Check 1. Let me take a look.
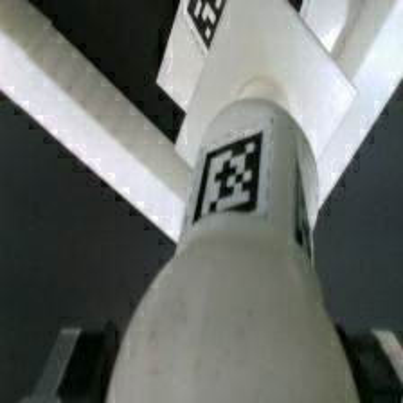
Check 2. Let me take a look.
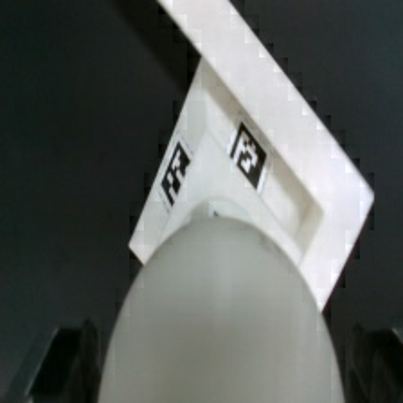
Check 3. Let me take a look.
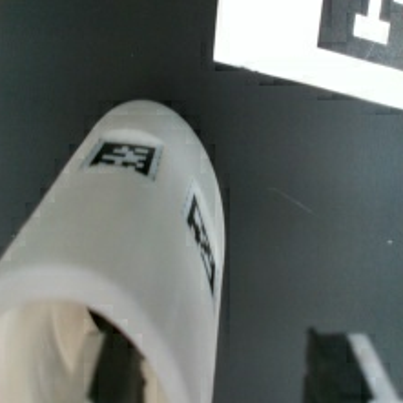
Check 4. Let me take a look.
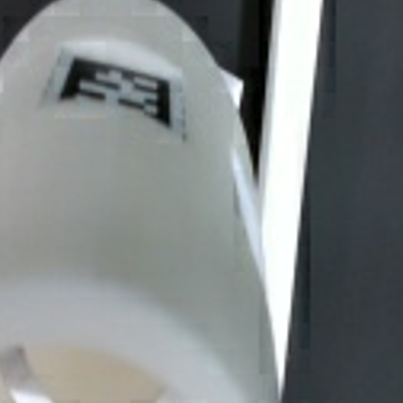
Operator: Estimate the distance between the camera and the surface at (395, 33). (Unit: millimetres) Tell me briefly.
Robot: The surface at (395, 33) sits about 287 millimeters away.
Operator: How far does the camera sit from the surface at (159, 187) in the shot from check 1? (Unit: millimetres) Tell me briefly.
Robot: I'd say 182 millimeters.
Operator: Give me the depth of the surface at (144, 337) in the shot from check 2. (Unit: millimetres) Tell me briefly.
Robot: 76 millimeters from the camera.
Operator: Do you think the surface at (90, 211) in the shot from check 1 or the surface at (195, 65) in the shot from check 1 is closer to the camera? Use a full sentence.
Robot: That would be the surface at (195, 65) in the shot from check 1.
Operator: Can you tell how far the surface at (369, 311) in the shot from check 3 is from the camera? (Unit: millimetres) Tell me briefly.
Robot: Roughly 170 millimeters from the viewpoint.
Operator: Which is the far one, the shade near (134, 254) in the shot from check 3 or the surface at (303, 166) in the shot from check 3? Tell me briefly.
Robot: It's the surface at (303, 166) in the shot from check 3.
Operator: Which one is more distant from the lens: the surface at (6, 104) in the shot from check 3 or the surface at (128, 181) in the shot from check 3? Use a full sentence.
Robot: The farther one is the surface at (6, 104) in the shot from check 3.
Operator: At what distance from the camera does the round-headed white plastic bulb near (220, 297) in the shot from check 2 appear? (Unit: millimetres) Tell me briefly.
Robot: Its depth is about 73 millimeters.
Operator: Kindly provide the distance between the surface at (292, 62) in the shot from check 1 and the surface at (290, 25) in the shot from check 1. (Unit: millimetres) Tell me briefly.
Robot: 9 millimeters or so.
